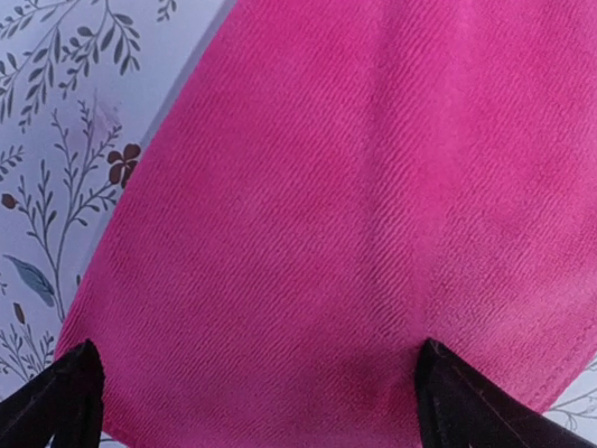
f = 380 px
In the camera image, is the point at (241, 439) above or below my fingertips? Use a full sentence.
In the camera image, the point at (241, 439) is below the fingertips.
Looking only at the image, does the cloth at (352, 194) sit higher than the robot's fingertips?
Yes.
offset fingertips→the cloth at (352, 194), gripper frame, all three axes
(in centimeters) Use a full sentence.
To land the fingertips on the cloth at (352, 194), translate the gripper 2.3 cm right, 4.3 cm up and 2.1 cm forward.
